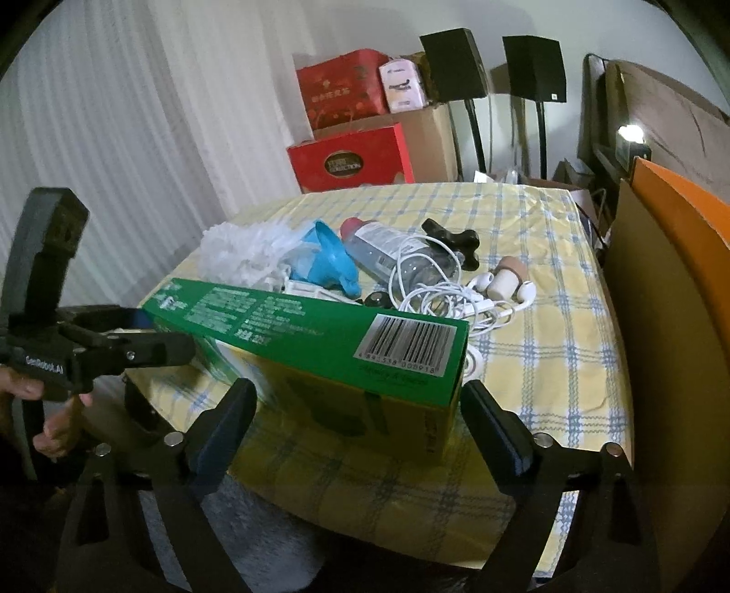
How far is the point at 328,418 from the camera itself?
119 millimetres

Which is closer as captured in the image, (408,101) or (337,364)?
(337,364)

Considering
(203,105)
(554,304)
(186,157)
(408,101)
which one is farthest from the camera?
(408,101)

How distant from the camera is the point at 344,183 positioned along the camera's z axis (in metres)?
0.718

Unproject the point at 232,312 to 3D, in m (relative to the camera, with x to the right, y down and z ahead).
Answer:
(-0.066, 0.006, 0.136)

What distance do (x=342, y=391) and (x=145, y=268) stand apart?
2.110 ft

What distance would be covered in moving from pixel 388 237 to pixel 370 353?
139 millimetres

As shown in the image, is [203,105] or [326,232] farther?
[203,105]

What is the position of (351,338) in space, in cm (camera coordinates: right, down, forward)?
(-0.3, 1.4, 10.5)

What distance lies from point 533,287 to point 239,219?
1.656ft

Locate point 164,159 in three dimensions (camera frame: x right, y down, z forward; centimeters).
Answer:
(-40.7, -29.9, 42.8)

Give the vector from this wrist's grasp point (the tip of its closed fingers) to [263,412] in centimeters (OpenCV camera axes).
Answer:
(-5.9, 3.1, 2.6)

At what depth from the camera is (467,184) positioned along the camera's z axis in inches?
13.37

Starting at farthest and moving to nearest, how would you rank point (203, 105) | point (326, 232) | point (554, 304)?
point (203, 105) → point (326, 232) → point (554, 304)

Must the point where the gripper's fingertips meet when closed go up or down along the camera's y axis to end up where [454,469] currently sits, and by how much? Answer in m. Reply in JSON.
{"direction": "down", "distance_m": 0.040}

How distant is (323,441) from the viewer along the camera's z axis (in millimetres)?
134

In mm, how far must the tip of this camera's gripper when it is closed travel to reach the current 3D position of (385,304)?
76

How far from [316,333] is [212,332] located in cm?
5.9

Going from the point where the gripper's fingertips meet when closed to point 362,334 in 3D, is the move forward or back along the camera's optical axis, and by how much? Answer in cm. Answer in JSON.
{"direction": "back", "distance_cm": 2.3}

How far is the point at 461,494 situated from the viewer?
96 mm

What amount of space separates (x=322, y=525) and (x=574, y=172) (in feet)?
3.196

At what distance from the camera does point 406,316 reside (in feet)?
0.352

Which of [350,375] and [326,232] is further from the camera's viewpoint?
[326,232]

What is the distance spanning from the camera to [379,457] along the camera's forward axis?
0.121m

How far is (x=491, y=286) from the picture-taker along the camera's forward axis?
0.572 feet

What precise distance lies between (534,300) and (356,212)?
0.251m

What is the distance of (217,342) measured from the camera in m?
0.123
